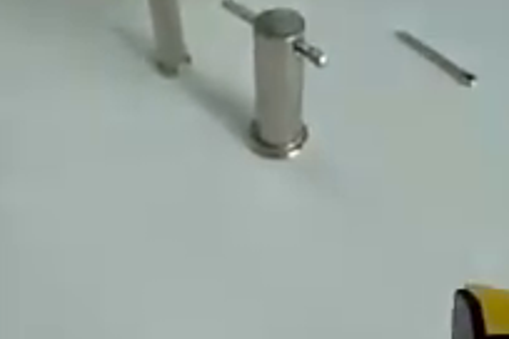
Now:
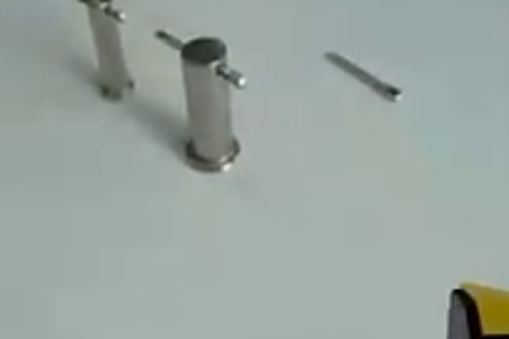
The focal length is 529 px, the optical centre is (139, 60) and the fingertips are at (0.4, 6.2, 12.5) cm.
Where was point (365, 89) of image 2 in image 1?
[440, 73]
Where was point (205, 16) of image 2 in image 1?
out of view
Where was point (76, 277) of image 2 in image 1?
[126, 272]
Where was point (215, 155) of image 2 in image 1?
[282, 140]
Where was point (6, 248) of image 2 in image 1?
[49, 236]
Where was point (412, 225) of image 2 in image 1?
[487, 224]
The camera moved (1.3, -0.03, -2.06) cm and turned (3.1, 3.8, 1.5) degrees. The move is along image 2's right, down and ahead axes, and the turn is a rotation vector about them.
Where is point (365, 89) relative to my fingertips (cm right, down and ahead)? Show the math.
Match in image 1: (440, 73)
Lens distortion: too large to triangulate
Depth by eye ≈ 27.4 cm
Right of the camera ≈ 12.5 cm
Down from the camera ≈ 1.6 cm
From the fingertips = (right, down, depth) - fingertips = (12.5, 1.6, 27.4) - (0.4, 6.2, 12.5) = (12.1, -4.6, 14.9) cm
Between the fingers? no
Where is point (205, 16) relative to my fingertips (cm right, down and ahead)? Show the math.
Match in image 1: out of view, so can't triangulate
Depth by eye ≈ 35.5 cm
Right of the camera = (x - centre x) * depth / focal length = (205 - 139) * 35.5 / 529 = 4.4 cm
Down from the camera = (y - centre y) * depth / focal length = (16 - 60) * 35.5 / 529 = -3.0 cm
From the fingertips = (right, down, depth) - fingertips = (4.4, -3.0, 35.5) - (0.4, 6.2, 12.5) = (4.0, -9.2, 23.0) cm
Between the fingers? no
